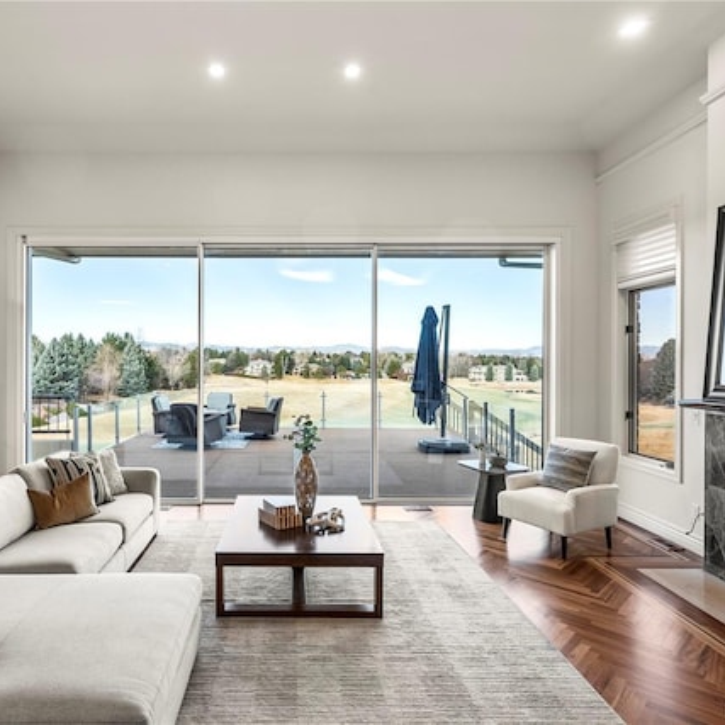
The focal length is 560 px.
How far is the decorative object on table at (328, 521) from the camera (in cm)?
343.4
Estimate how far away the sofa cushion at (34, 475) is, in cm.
369.3
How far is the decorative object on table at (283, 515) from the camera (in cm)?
347.0
